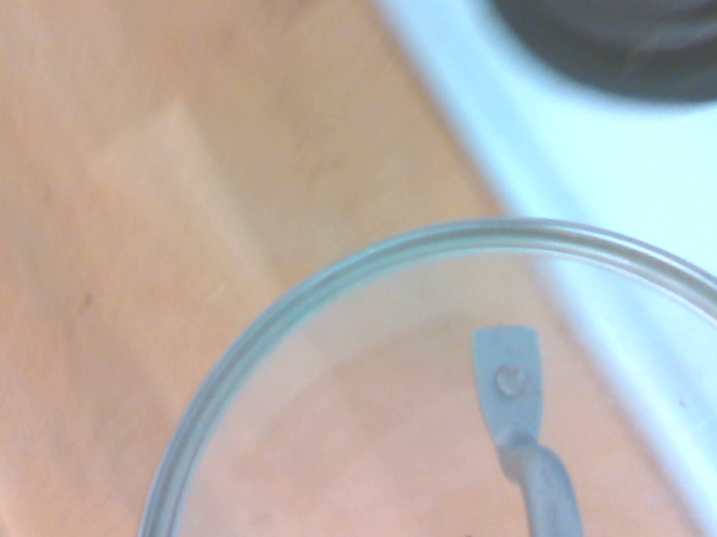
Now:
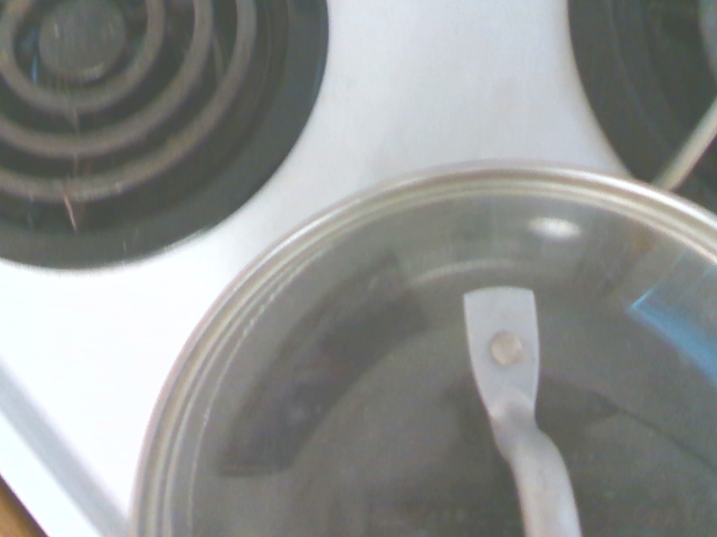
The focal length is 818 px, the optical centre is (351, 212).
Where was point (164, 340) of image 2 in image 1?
[701, 178]
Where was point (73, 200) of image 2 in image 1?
[639, 48]
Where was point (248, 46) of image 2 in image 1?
out of view
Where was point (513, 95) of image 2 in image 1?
out of view
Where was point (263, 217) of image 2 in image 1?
out of view
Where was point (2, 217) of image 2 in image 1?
[567, 56]
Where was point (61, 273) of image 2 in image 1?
[611, 111]
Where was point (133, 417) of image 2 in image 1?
[669, 235]
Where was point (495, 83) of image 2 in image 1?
out of view
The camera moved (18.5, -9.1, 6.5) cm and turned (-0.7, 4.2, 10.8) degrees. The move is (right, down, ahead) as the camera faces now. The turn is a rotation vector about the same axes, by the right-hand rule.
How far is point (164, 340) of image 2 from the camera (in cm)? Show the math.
In image 1: (701, 178)
Lens distortion: small
With the camera's turn undone = (701, 178) rotated by (0.7, -4.2, -10.8) degrees = (620, 111)
Parallax in x = 620 - 164 = 456 px
Pixels from centre = 620 - 351 = 269 px
Depth = (focal length * move right - pixels from centre * move ahead) / parallax = (818 * 18.5 - 269 * 6.5) / 456 = (15133 - 1748.5) / 456 = 13384.5 / 456 = 29.4 cm
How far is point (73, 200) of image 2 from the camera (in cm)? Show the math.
In image 1: (639, 48)
Lens distortion: small
With the camera's turn undone = (639, 48) rotated by (0.7, -4.2, -10.8) degrees = (539, -3)
Parallax in x = 539 - 73 = 466 px
Pixels from centre = 539 - 351 = 188 px
Depth = (focal length * move right - pixels from centre * move ahead) / parallax = (818 * 18.5 - 188 * 6.5) / 466 = (15133 - 1222) / 466 = 13911 / 466 = 29.9 cm
